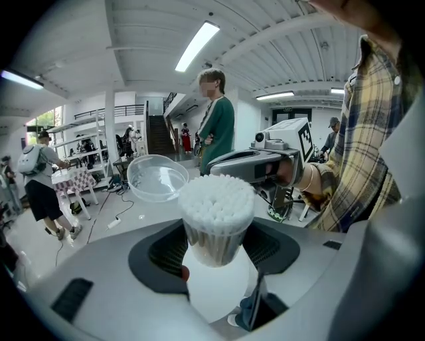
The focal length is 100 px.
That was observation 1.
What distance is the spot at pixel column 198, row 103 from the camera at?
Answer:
444 centimetres
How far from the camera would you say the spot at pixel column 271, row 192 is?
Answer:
16 centimetres
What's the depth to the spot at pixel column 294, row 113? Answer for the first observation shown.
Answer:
357 centimetres
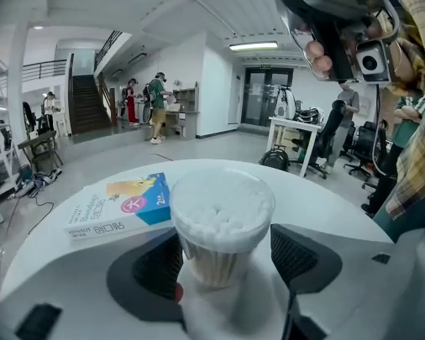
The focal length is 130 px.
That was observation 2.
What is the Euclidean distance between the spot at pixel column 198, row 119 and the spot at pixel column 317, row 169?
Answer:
291 centimetres
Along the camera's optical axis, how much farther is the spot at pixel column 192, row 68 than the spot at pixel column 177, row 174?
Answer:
251 centimetres
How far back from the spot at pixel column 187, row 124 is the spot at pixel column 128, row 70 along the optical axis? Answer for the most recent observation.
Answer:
108 centimetres
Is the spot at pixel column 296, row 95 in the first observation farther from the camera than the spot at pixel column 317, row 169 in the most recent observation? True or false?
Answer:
true
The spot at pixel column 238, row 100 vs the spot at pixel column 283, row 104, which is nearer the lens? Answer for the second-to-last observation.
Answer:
the spot at pixel column 238, row 100
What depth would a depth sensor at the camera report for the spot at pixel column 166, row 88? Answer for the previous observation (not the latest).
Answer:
238 centimetres
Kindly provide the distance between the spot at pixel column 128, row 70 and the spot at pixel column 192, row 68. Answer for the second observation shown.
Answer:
371 centimetres
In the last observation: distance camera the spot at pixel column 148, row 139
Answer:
314 centimetres
